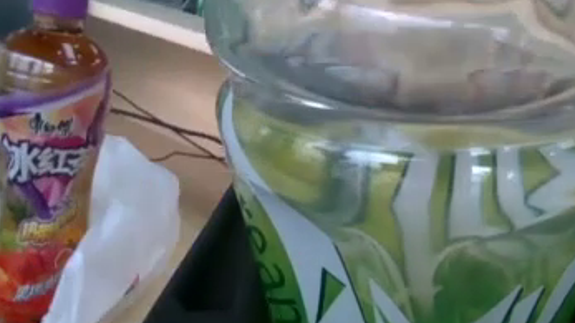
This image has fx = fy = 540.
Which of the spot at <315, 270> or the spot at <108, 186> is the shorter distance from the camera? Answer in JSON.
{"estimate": "spot at <315, 270>"}
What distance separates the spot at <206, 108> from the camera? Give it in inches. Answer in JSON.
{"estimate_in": 29.1}
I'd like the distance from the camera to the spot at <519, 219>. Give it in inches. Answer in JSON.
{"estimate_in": 2.7}
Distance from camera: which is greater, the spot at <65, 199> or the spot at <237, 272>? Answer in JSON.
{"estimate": "spot at <65, 199>"}
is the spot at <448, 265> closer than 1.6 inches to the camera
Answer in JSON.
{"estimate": false}
